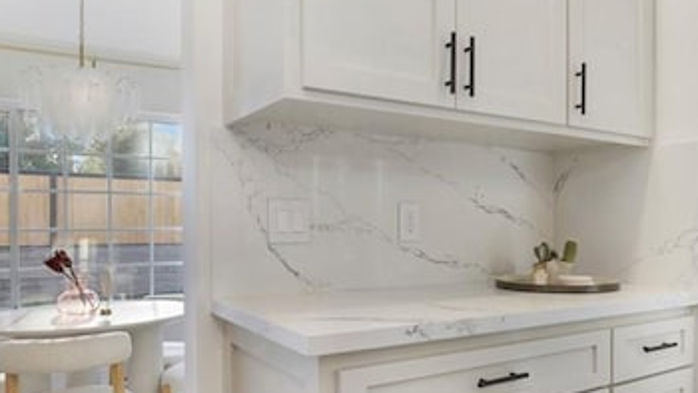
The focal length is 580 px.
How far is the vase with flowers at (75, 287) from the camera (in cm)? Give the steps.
Opposite edges: (49, 253), (92, 317)
Real size ≈ 37.7 cm
Size in the image = sqrt((92 - 49)^2 + (317 - 253)^2) = 77 px
Distance from the camera = focal length * real size / size in the image = 580 * 37.7 / 77 = 284.0 cm
